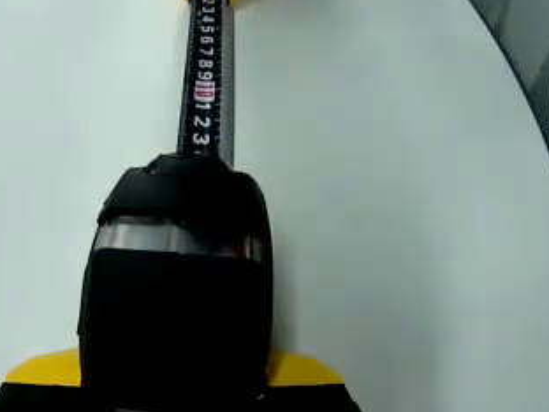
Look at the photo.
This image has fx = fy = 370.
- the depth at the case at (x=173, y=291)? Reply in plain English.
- The range from the camera to the case at (x=173, y=291) is 7.7cm.
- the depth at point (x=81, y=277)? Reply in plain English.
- The distance from the camera to point (x=81, y=277) comes out to 14.7cm.
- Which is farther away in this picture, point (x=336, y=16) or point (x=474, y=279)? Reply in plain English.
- Of the pair point (x=336, y=16) and point (x=474, y=279), the one farther out is point (x=336, y=16).
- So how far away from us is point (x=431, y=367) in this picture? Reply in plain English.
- Point (x=431, y=367) lies at roughly 15.6cm from the camera.
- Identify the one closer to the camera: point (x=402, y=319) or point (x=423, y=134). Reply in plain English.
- Looking at point (x=402, y=319) and point (x=423, y=134), what sits nearer the lens is point (x=402, y=319).
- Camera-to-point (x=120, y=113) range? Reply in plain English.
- Relative to the camera, point (x=120, y=113) sits at a depth of 18.7cm.
